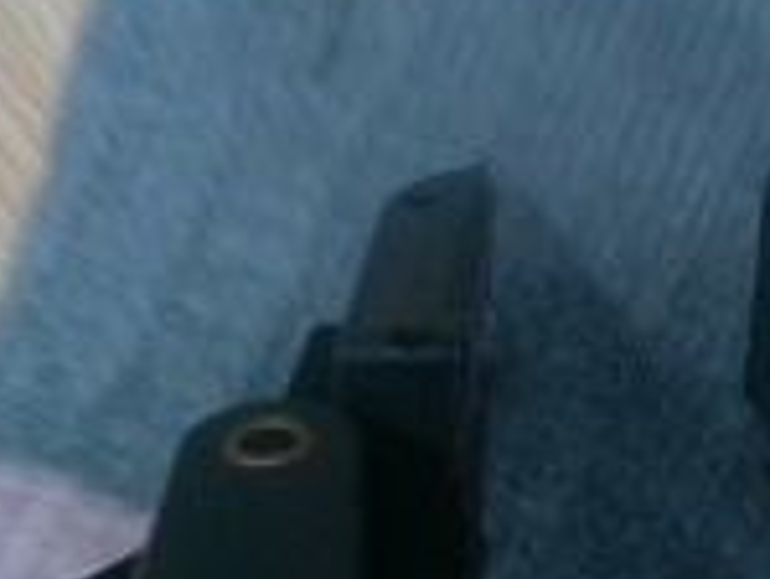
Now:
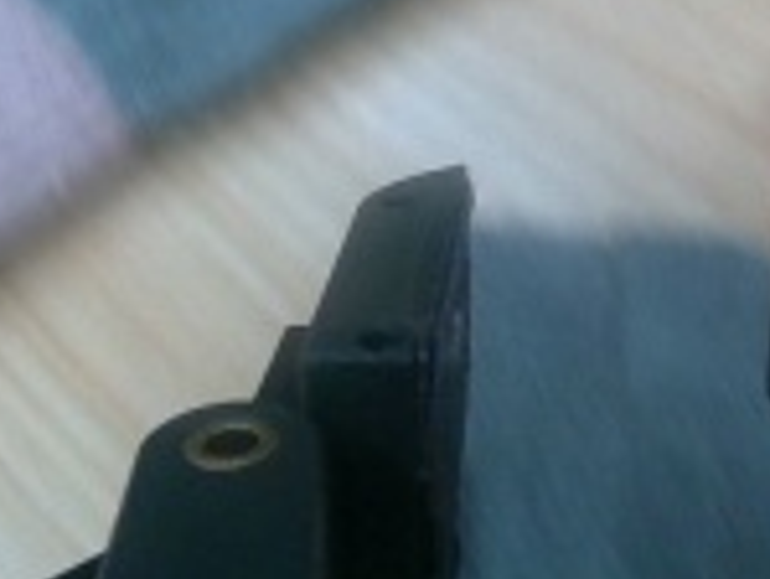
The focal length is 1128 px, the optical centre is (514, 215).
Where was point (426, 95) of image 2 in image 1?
out of view
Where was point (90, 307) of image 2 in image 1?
out of view
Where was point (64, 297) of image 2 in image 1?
out of view
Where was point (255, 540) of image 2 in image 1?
on the gripper
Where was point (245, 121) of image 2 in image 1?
out of view
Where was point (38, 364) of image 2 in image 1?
out of view
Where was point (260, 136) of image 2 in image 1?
out of view
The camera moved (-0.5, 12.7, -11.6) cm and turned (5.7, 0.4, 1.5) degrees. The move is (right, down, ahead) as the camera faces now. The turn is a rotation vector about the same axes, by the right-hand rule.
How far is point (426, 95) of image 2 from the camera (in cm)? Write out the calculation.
In image 1: out of view, so can't triangulate
Depth by eye ≈ 18.9 cm
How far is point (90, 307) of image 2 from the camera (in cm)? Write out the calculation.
In image 1: out of view, so can't triangulate
Depth by eye ≈ 17.0 cm
